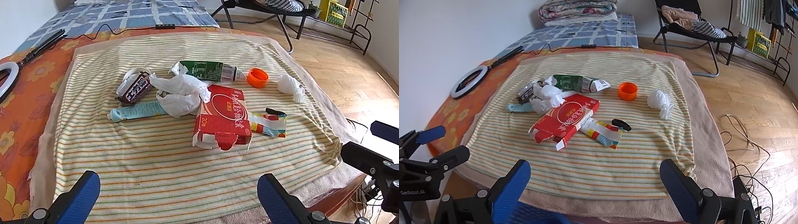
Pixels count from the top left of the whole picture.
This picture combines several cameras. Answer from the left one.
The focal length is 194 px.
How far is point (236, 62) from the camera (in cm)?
46.1
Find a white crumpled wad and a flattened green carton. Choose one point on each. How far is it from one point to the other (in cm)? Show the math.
White crumpled wad: at (290, 87), depth ≈ 36.9 cm
Flattened green carton: at (207, 71), depth ≈ 34.6 cm
Gap across the image ≈ 19.4 cm
Depth gap = 36.9 - 34.6 = 2.3 cm
Straight-line distance = sqrt(gap across the image^2 + depth gap^2) = sqrt(19.4^2 + 2.3^2) = 19.5 cm
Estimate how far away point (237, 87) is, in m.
0.390
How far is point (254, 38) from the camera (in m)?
0.578
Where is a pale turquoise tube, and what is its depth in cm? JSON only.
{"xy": [136, 111], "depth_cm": 32.3}
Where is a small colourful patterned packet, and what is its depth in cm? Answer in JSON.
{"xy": [269, 124], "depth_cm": 31.3}
